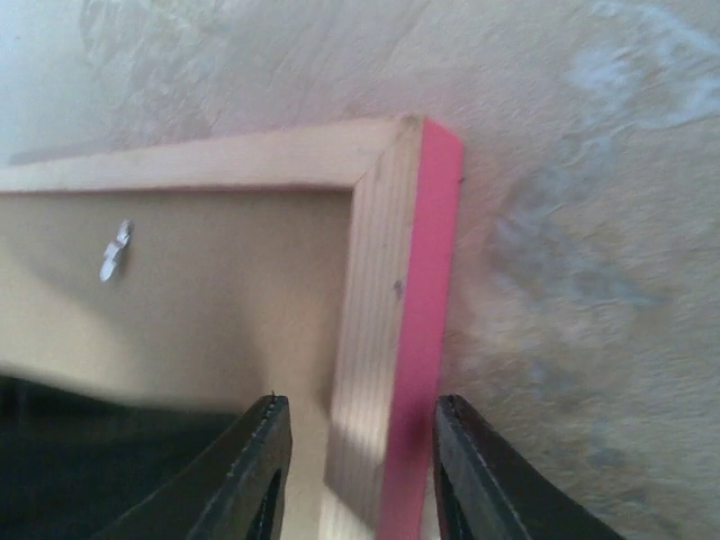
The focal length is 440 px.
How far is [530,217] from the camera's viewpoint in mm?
89

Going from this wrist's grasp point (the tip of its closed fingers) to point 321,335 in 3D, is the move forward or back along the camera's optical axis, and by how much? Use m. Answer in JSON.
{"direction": "forward", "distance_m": 0.022}

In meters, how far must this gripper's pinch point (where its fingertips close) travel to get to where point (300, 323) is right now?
0.036

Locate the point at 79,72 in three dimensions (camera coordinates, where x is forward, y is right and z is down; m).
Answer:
(0.227, -0.146, -0.102)

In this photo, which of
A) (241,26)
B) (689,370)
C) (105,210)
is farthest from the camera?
(105,210)

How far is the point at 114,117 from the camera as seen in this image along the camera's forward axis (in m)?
0.201

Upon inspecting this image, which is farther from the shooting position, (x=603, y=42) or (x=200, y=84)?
(x=200, y=84)

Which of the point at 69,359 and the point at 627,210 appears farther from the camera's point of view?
the point at 69,359

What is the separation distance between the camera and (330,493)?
9.6cm

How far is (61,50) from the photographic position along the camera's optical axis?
243 millimetres

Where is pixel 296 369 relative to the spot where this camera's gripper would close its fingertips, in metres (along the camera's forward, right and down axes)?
(0.027, -0.018, -0.005)

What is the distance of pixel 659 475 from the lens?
0.074m

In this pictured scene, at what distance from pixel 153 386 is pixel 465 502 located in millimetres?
135

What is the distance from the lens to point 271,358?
0.422 ft

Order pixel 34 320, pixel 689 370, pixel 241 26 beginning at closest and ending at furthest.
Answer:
1. pixel 689 370
2. pixel 241 26
3. pixel 34 320

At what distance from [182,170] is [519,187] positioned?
10.4cm

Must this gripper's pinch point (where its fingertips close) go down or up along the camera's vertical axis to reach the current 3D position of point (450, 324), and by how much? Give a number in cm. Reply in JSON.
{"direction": "up", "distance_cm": 2.1}

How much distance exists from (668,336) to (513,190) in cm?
3.9

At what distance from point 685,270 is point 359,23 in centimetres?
9.6

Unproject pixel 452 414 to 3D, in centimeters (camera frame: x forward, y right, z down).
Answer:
(8.3, 1.7, 2.8)

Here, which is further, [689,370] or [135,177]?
[135,177]

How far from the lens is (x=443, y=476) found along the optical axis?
8.6 cm

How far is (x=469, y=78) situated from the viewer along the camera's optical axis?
98mm

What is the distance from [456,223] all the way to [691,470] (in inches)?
2.38

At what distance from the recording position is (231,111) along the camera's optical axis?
148mm

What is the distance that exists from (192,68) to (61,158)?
12.3 cm

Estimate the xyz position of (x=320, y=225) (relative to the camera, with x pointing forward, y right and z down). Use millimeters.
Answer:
(119, -11, -11)
